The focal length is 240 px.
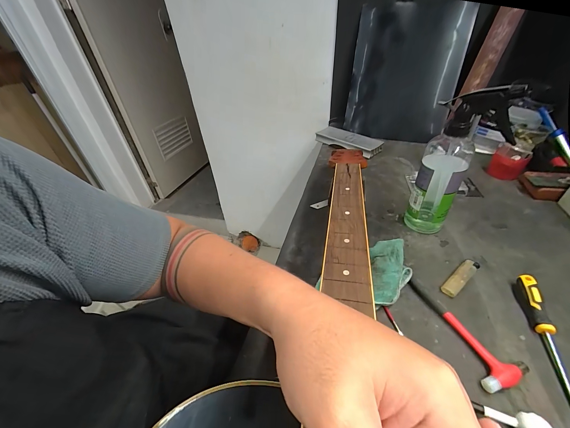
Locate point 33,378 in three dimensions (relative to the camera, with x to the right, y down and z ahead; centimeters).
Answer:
(-17.6, 11.5, 16.9)

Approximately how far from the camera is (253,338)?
0.312 metres

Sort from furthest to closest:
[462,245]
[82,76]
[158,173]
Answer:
[158,173] → [82,76] → [462,245]

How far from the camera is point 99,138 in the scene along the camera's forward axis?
125.3 centimetres

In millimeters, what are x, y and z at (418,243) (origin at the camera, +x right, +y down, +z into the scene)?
(238, 53, 430)

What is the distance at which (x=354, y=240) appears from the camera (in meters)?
0.293

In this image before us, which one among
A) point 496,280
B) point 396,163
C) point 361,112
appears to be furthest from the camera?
point 361,112

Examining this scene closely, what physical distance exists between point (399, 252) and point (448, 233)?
0.153 metres

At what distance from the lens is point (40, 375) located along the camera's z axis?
0.570 feet

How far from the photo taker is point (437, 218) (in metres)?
0.422

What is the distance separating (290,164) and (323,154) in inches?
18.51

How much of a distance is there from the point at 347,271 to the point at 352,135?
59.4 centimetres

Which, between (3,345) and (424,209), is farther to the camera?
(424,209)

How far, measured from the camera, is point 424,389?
107 mm

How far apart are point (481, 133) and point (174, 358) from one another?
91.0cm

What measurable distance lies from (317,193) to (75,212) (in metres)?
0.431

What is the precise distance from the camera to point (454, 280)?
0.353 meters

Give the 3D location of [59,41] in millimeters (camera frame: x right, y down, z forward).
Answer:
(-974, -744, 1042)

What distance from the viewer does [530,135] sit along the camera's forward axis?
56.7cm

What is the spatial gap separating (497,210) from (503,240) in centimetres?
8.8

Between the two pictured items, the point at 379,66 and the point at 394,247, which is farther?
the point at 379,66

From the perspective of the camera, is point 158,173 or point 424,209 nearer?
point 424,209

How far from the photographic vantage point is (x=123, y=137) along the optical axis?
4.430 feet
